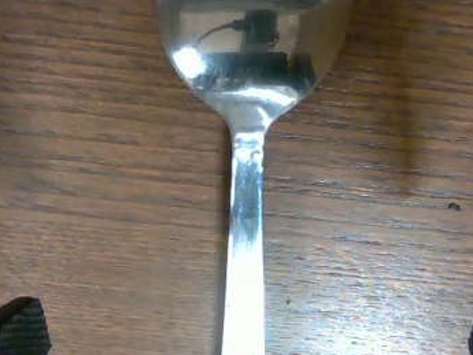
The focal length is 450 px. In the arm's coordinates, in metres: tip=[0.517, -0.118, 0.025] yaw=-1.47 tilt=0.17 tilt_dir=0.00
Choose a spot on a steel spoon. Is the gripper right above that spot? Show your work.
Steel spoon: at (247, 173)
Where the gripper would land: (252, 259)
Gap right in the picture: about 0.000 m
Gap up in the picture: about 0.025 m
Picture right, in the arm's axes = (cos(yaw), sin(yaw)) = (cos(-1.47), sin(-1.47)) = (0.101, -0.995)
Picture up, in the arm's axes = (-sin(yaw), cos(yaw)) = (0.995, 0.101)
Move = gap right * picture right + gap up * picture up = 0.000 * (0.101, -0.995) + 0.025 * (0.995, 0.101) = (0.025, 0.003) m
Goal = tip + move = (0.517, -0.118) + (0.025, 0.003) = (0.542, -0.115) m
Length of the move = sqrt(0.025^2 + 0.003^2) = 0.025 m
Lined up (within 0.02 m)? 0.025 >= 0.02, so no
